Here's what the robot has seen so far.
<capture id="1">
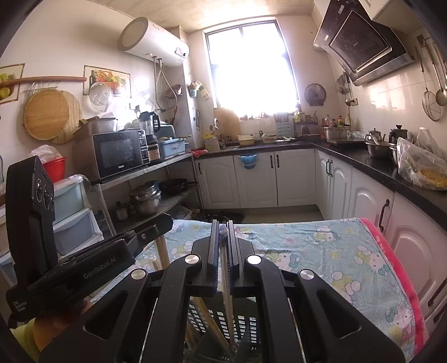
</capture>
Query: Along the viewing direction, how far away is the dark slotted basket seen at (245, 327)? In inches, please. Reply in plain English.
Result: Maybe 6.9 inches.
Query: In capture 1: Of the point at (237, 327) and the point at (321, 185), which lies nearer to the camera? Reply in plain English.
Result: The nearer one is the point at (237, 327).
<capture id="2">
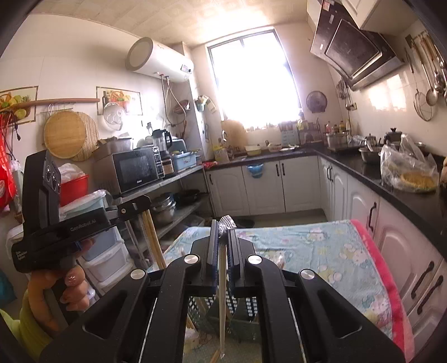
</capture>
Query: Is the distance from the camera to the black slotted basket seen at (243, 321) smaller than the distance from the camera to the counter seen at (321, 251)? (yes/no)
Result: Yes
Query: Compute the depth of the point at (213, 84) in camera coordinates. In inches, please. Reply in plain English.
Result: 87.0 inches.
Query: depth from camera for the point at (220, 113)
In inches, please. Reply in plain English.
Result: 91.3 inches.
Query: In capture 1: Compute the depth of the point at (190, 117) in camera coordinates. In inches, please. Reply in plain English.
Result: Roughly 77.5 inches from the viewpoint.
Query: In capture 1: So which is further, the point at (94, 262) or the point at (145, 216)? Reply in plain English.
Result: It would be the point at (145, 216).
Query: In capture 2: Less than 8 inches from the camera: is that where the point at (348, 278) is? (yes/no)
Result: No
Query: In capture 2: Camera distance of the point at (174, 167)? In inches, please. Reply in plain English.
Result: Estimated at 60.9 inches.
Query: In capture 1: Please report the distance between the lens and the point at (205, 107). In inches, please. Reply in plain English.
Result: The point at (205, 107) sits about 85.1 inches away.
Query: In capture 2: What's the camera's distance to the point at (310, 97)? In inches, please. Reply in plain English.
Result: Looks like 70.2 inches.
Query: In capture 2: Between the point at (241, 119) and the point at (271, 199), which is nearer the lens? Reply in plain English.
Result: The point at (271, 199) is in front.
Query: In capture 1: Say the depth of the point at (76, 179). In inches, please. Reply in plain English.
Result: I'd estimate 24.2 inches.
